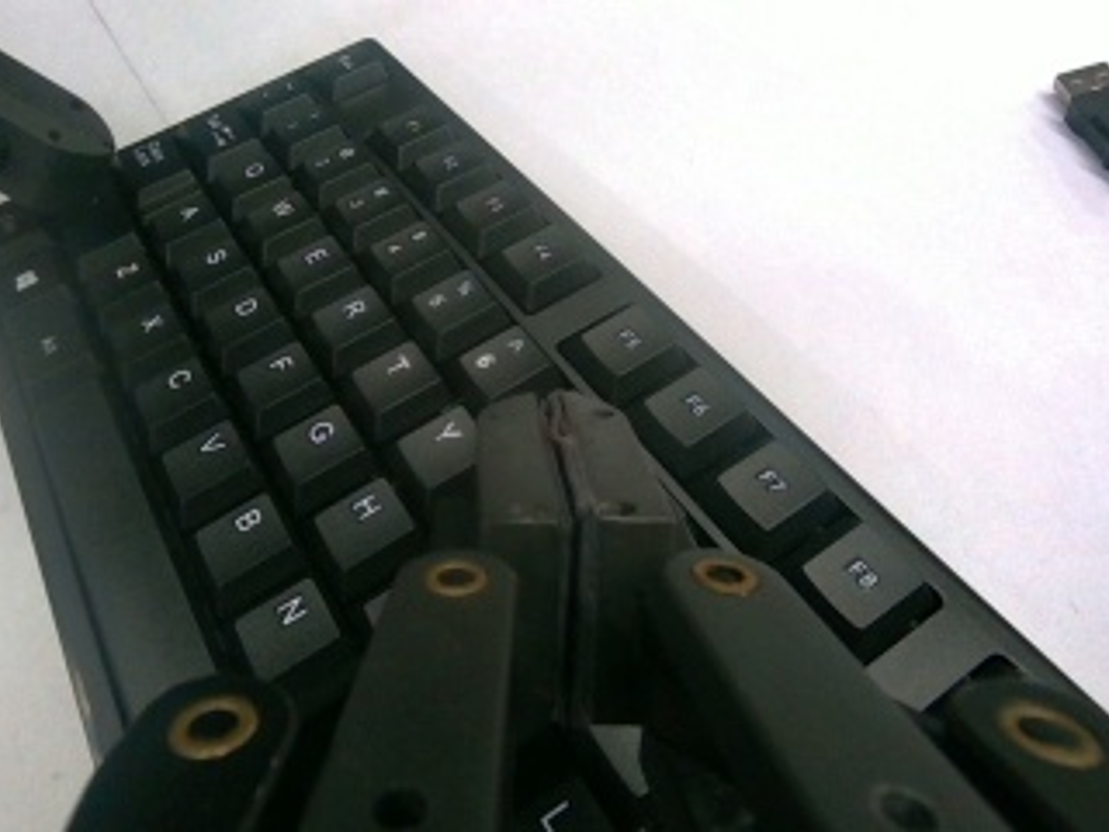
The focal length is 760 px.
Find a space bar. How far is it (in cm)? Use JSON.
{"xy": [154, 650], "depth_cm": 12.1}
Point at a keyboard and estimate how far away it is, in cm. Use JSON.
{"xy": [254, 344], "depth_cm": 15.4}
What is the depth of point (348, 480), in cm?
13.4
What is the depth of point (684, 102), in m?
0.216
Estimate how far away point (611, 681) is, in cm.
7.9
